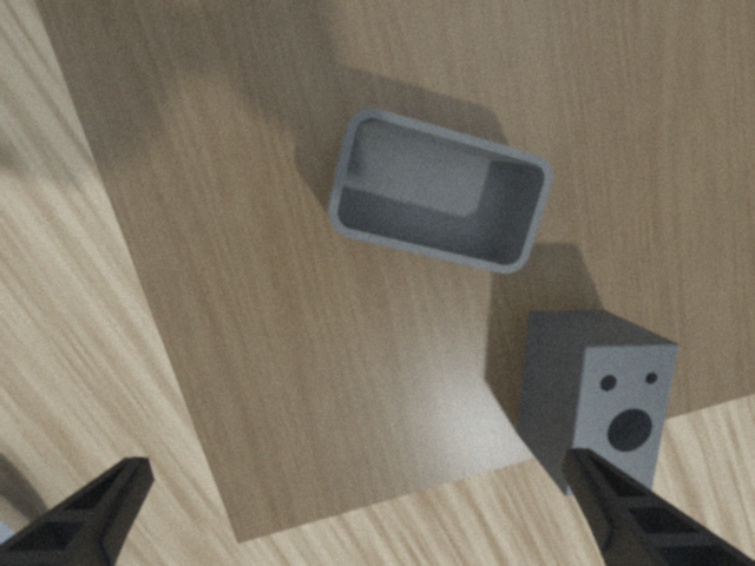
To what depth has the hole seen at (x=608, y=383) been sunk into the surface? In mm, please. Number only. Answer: 5
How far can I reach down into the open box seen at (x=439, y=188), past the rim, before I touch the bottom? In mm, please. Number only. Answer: 23
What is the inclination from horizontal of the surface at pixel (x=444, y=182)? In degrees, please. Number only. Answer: 0
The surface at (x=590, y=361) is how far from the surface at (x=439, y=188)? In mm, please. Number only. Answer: 86
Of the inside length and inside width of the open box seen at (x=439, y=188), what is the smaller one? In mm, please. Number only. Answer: 38
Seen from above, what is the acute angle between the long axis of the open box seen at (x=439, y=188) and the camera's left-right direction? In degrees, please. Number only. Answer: 14
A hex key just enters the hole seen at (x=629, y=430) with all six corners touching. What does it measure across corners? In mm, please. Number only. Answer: 18
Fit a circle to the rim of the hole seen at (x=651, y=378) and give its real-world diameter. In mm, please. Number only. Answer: 5
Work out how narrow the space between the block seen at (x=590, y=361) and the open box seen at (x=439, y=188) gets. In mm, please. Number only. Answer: 31
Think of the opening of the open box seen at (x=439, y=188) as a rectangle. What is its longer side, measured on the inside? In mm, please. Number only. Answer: 70
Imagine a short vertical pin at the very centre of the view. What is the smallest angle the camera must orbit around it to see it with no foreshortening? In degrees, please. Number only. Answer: 75
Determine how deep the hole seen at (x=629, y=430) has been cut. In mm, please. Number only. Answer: 12
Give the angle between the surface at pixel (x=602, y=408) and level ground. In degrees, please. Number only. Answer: 0
